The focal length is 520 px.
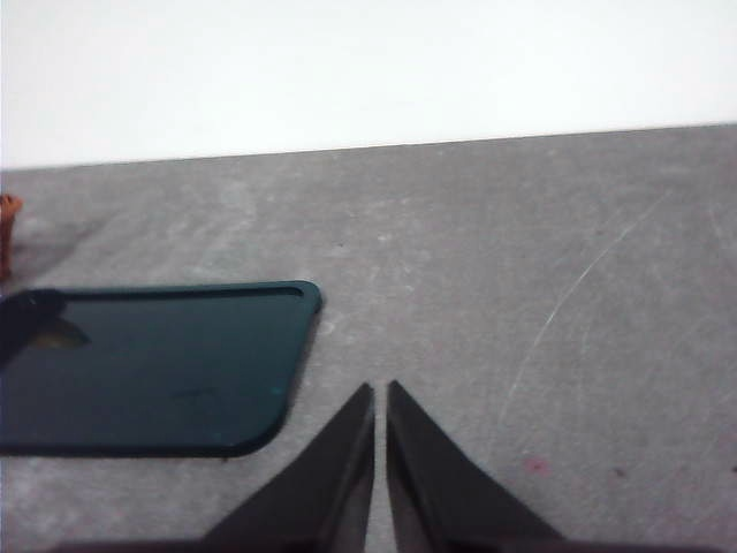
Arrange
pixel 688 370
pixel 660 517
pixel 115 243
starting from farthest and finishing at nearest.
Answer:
pixel 115 243
pixel 688 370
pixel 660 517

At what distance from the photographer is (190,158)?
74.3 centimetres

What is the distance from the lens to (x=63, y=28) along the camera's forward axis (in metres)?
0.667

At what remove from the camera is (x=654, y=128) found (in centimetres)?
66.9

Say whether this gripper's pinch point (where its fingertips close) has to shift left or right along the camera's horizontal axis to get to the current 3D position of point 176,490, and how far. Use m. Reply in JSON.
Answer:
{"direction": "left", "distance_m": 0.101}

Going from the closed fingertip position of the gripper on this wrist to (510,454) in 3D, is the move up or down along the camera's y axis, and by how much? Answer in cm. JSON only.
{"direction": "down", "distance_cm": 5.9}

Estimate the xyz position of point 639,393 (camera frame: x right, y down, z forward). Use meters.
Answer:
(0.143, 0.065, 0.285)

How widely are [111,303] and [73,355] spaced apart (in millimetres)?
64

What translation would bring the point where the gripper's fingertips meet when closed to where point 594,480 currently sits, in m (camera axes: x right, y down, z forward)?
(0.099, 0.066, 0.118)

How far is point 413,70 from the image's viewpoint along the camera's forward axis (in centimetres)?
65.8

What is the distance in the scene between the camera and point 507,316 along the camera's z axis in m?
0.356

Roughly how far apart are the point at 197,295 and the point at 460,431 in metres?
0.240

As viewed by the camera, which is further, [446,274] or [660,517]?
[446,274]

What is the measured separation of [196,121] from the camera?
71.5 cm

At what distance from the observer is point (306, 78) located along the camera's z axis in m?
0.674

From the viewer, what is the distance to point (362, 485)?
97mm

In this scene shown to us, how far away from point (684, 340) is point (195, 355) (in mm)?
309

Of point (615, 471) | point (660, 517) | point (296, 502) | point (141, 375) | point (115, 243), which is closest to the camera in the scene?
point (296, 502)

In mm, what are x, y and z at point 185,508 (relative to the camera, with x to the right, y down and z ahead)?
(-91, 111, 249)

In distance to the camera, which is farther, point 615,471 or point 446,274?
point 446,274

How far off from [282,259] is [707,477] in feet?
1.111

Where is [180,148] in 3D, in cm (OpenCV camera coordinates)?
(-27.8, -17.9, 73.5)

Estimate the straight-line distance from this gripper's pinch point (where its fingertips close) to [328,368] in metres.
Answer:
0.208

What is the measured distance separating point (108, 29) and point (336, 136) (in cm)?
31.5

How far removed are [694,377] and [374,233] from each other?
282 mm

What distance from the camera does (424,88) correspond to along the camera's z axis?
66.7cm

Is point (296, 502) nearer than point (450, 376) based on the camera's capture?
Yes
